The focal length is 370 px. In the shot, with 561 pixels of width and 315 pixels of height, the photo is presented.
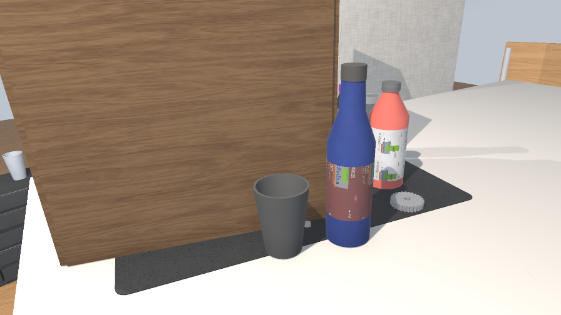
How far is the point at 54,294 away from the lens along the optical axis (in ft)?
1.393

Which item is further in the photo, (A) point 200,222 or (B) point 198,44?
(A) point 200,222

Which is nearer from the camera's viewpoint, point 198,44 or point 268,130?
point 198,44

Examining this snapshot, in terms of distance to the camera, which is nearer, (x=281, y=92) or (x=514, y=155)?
(x=281, y=92)

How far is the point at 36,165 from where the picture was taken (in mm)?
420

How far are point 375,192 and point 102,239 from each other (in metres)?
0.418

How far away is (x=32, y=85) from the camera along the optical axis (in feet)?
1.274

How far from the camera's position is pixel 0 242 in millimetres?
1545

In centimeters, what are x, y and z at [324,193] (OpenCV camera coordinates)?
(6.3, 5.2, 53.9)

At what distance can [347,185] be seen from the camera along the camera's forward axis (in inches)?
17.83

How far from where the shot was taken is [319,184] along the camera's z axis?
531mm

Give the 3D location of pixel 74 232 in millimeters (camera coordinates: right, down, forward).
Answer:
(-253, 92, 456)

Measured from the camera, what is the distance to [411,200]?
57.5 centimetres

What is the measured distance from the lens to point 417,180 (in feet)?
2.165

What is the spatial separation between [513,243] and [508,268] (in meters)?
0.060

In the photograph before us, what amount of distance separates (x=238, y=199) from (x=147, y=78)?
0.193 metres

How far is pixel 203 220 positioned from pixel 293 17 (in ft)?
0.934
